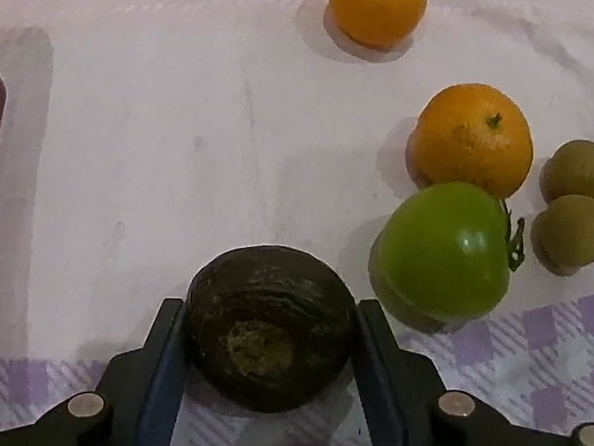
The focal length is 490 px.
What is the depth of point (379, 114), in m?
0.16
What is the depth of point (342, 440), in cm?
11.7
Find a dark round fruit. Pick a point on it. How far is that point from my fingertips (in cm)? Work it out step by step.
Where the fingertips would meet: pixel (271, 314), depth ≈ 13.1 cm
Dark round fruit: pixel (273, 327), depth ≈ 10.5 cm
Ahead = object depth - fingertip depth = 10.5 - 13.1 = -2.6 cm
Right of the fingertips ≈ 0.0 cm
Down from the fingertips ≈ -0.4 cm
Total distance = √(ahead² + right² + down²) = √((-2.6)² + 0.0² + (-0.4)²) = 2.6 cm
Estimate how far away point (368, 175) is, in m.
0.15
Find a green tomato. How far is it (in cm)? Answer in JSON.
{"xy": [447, 252], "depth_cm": 11.0}
